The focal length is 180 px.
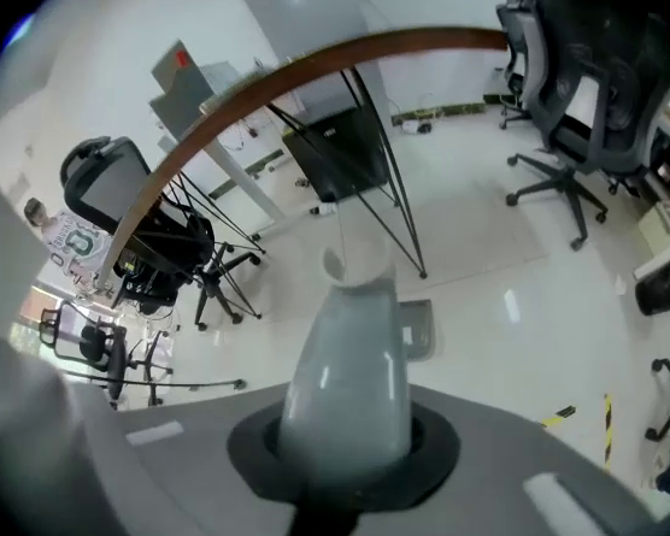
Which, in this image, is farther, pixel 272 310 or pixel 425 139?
pixel 425 139

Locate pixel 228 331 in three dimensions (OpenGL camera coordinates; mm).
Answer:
(-661, -379, -1005)

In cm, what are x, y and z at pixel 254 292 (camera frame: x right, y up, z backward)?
(-48.3, -13.9, -105.4)

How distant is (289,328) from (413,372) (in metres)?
0.591

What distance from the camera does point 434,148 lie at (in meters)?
1.062

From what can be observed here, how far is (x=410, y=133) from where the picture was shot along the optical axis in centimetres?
124.5

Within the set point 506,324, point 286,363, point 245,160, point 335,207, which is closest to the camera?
point 506,324

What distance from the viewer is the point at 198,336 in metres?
1.111

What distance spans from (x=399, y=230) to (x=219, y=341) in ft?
4.043

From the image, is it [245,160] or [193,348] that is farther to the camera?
[245,160]

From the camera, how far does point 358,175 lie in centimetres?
98.3

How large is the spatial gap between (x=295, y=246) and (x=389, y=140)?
3.713 ft

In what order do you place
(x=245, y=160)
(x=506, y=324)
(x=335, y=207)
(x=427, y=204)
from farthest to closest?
1. (x=245, y=160)
2. (x=335, y=207)
3. (x=427, y=204)
4. (x=506, y=324)

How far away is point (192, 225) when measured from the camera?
2.461 ft

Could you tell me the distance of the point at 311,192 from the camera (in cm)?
126.3

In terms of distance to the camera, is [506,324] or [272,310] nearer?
[506,324]

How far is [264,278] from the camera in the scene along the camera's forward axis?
1.073 m

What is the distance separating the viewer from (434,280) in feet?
2.255

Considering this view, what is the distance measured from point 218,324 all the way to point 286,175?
131.7 cm

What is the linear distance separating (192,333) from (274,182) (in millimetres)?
1413

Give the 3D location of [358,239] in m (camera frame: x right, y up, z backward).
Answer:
(0.120, 0.150, -0.934)

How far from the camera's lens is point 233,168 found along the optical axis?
32.00 inches

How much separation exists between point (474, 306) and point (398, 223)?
527mm
